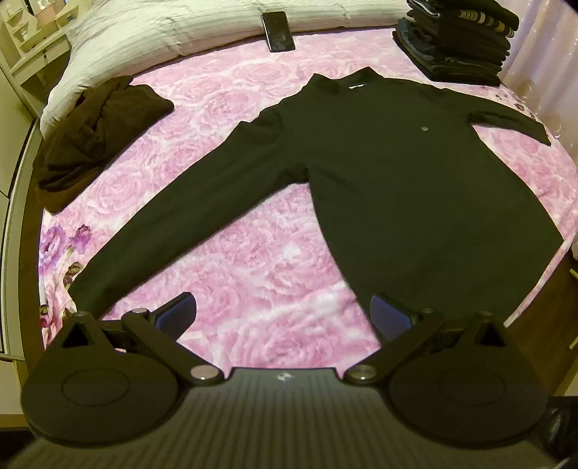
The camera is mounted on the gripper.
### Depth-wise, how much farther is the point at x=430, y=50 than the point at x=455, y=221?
approx. 17.0 centimeters

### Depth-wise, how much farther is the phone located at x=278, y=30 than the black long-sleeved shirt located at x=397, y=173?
approx. 18.5 centimeters

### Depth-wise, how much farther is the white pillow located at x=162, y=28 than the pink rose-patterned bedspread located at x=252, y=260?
approx. 16.2 centimeters

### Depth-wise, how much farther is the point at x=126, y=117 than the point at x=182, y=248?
approx. 7.1 centimeters

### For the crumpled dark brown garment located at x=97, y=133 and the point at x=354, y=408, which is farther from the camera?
the crumpled dark brown garment located at x=97, y=133

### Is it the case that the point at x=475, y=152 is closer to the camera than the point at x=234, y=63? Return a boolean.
true

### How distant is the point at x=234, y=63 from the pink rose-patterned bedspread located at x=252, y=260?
approx. 55.0 centimeters

